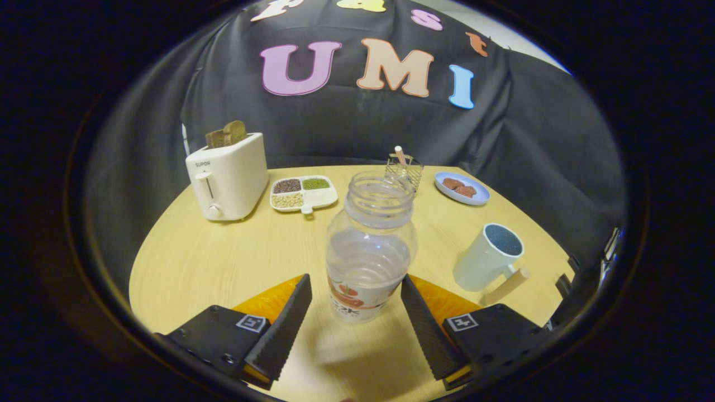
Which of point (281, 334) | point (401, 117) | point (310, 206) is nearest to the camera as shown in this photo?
point (281, 334)

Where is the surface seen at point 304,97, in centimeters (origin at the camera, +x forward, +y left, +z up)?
(52.5, 21.0, 46.3)

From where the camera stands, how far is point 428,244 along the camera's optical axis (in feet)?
1.047

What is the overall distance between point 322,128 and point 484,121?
887mm

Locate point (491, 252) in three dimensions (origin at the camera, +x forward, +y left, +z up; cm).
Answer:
(18.4, -16.5, -6.5)

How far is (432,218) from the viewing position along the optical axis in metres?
0.392

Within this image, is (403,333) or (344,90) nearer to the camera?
(403,333)

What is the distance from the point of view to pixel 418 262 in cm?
28.0

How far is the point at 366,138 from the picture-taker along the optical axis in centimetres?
69.3

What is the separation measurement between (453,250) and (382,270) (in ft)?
0.879

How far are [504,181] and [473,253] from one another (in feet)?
3.374

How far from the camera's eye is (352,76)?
0.510m

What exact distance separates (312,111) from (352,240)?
2.172 ft

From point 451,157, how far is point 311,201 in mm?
786

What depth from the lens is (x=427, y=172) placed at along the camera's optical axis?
0.649 meters

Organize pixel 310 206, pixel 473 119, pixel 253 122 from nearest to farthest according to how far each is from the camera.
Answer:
pixel 310 206 < pixel 253 122 < pixel 473 119

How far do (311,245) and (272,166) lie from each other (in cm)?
53.5

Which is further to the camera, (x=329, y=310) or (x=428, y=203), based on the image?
(x=428, y=203)

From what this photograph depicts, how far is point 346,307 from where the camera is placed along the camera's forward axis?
0.140 metres

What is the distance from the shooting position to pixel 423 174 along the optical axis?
0.622m

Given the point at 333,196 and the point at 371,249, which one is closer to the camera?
the point at 371,249

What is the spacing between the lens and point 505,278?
242 millimetres

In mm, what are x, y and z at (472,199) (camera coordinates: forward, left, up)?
(445, -308, 28)
